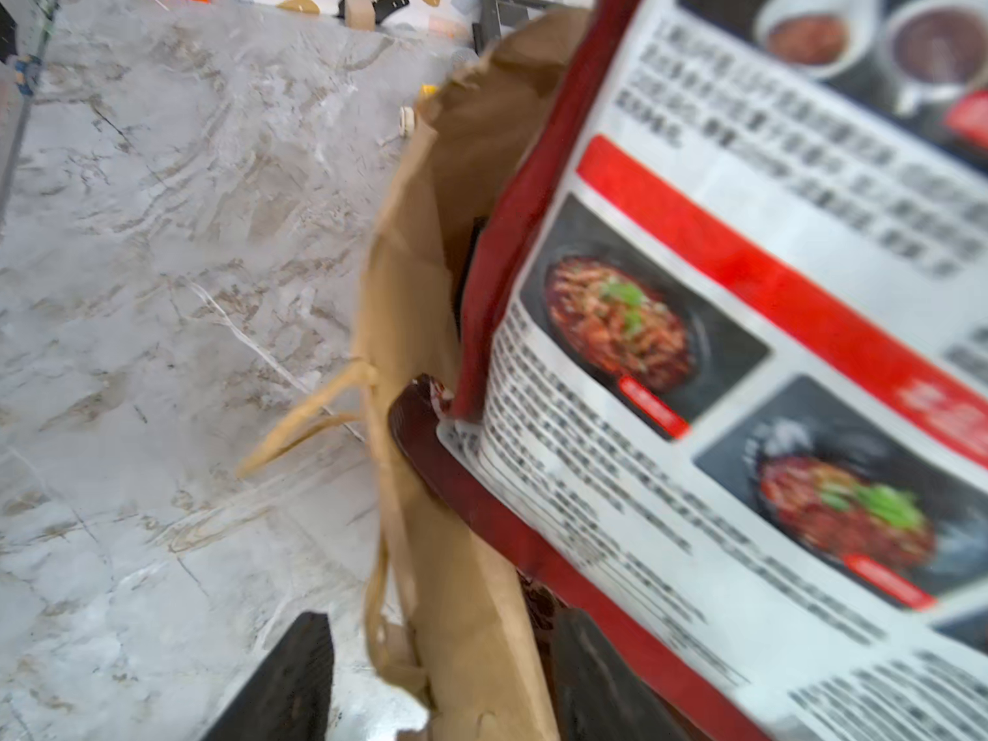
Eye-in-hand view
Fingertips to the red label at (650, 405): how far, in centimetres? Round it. 6 cm
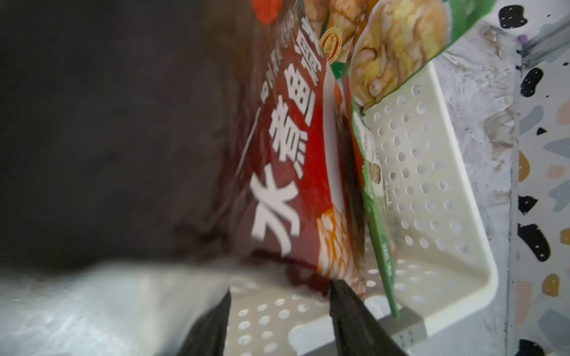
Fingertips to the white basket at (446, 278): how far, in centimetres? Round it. 14 cm
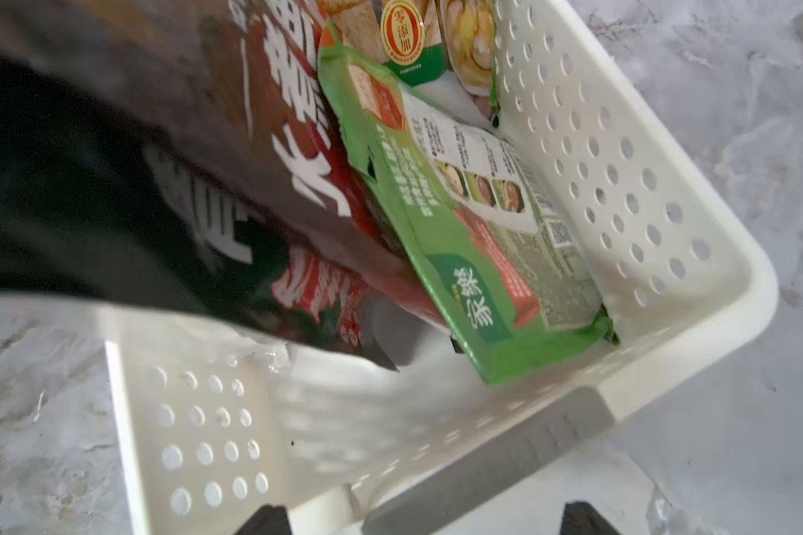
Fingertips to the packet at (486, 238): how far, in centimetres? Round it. 9 cm
